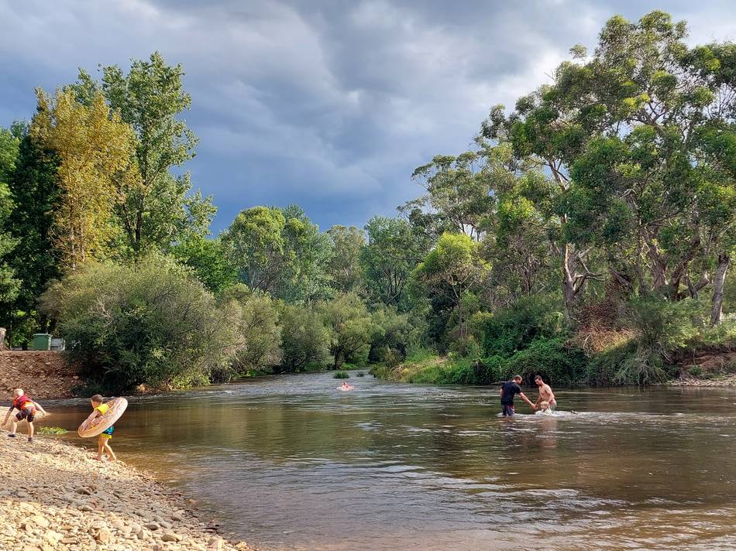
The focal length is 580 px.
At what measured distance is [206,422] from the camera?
867 inches

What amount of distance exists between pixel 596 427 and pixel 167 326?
2784cm

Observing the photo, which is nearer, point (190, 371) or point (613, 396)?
point (613, 396)

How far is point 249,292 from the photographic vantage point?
70.8 meters

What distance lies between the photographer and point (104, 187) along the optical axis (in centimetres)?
4253

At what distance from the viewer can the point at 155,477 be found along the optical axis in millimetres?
12398

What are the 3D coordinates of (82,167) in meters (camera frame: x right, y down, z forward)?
(-20.63, -7.81, 41.94)

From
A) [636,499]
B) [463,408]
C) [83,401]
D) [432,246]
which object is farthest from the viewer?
[432,246]

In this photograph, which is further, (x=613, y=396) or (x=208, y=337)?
(x=208, y=337)

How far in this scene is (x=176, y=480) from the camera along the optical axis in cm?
1207

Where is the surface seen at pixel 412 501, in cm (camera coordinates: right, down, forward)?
(76, 389, 995)

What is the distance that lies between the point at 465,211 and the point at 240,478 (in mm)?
49128

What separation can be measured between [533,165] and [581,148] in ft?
37.8

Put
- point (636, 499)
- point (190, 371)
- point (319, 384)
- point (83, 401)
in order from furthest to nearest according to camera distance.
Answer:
point (319, 384) > point (190, 371) > point (83, 401) > point (636, 499)

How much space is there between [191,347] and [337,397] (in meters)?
11.2

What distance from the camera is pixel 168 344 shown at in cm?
3734

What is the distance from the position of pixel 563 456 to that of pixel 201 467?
8.39 metres

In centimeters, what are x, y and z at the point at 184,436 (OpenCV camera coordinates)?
(-585, 514, 1845)

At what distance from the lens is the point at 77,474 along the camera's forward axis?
11.5 meters

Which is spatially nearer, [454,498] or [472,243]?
[454,498]

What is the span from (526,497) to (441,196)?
5778 centimetres

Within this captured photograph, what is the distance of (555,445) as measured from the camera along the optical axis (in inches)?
596

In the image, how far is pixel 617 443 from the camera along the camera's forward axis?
1498 cm
